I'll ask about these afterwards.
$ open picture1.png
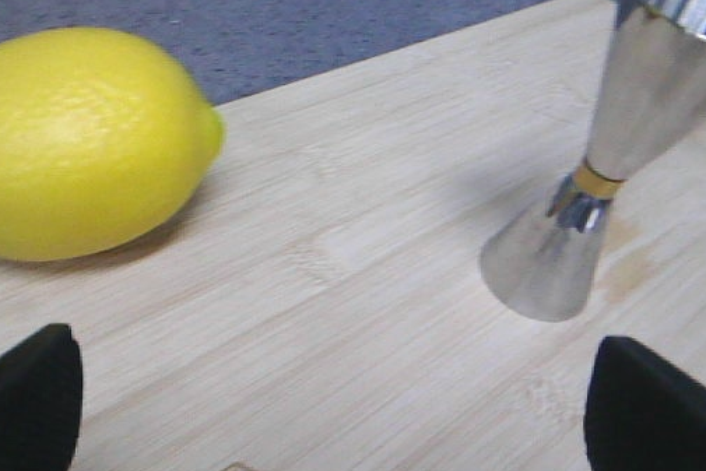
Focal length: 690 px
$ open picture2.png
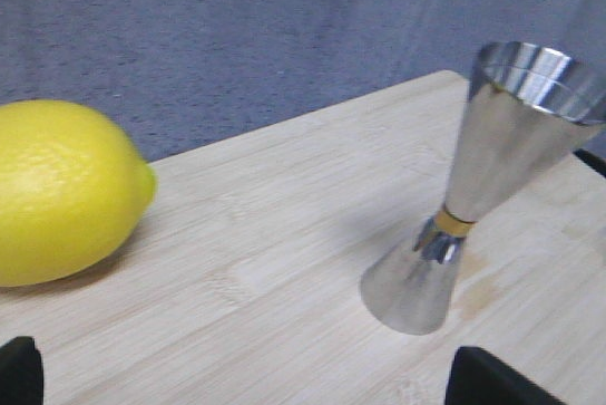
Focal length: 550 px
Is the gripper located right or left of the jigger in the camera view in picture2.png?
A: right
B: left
B
